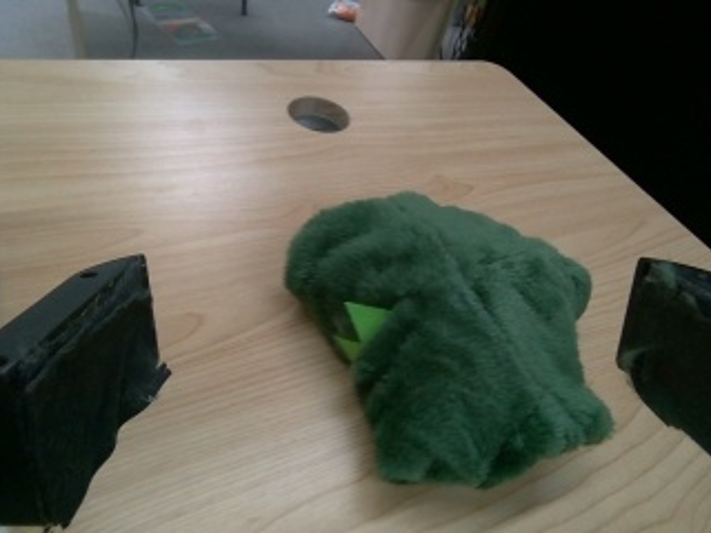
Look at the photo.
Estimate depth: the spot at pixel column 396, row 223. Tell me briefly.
Around 223 millimeters.
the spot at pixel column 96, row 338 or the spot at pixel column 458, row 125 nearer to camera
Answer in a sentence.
The nearer one is the spot at pixel column 96, row 338.
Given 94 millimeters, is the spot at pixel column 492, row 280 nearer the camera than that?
No
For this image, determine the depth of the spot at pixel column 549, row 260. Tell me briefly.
234 millimeters.
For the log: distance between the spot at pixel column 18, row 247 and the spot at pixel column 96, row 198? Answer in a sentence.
That's roughly 49 millimeters.
